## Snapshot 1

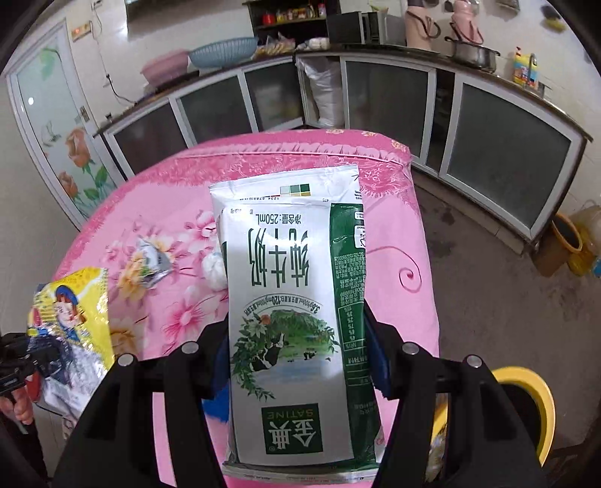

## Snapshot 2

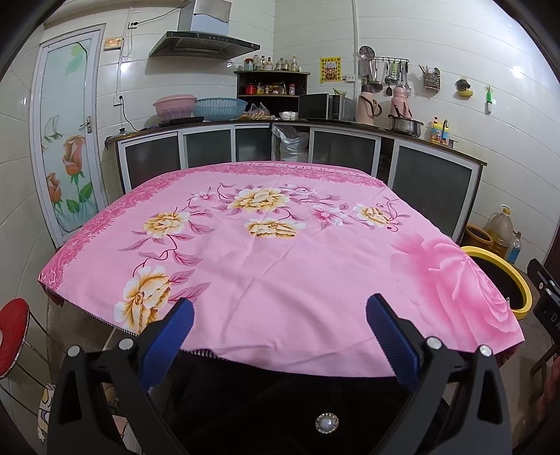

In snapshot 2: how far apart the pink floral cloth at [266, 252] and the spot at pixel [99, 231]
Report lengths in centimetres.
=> 33.0
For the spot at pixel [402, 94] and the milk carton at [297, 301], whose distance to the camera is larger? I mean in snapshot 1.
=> spot at pixel [402, 94]
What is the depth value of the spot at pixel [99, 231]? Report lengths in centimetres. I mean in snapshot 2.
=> 30.6
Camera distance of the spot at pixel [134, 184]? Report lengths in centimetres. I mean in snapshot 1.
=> 53.5
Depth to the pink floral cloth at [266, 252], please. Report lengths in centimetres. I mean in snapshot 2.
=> 29.3
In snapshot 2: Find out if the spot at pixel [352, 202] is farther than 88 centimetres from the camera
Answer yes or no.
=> no
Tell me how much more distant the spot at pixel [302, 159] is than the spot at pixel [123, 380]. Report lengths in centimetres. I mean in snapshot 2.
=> 180.3
